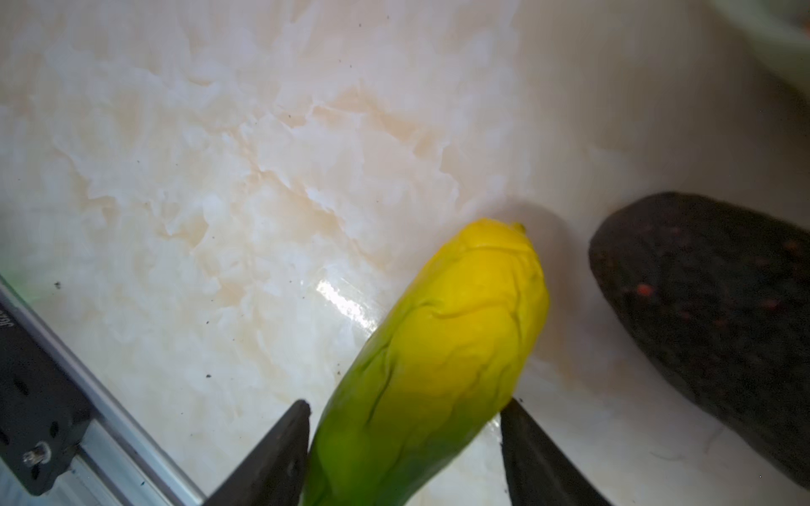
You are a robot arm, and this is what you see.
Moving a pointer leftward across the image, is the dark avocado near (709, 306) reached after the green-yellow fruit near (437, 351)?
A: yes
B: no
B: no
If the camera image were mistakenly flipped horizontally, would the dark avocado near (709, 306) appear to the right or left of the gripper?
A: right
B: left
B: left
